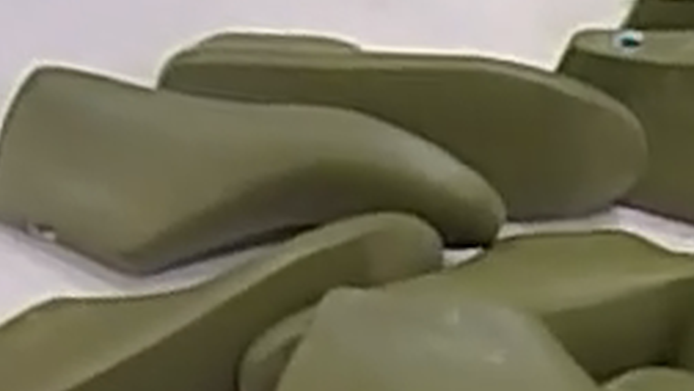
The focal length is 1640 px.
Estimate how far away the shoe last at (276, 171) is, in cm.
78.7
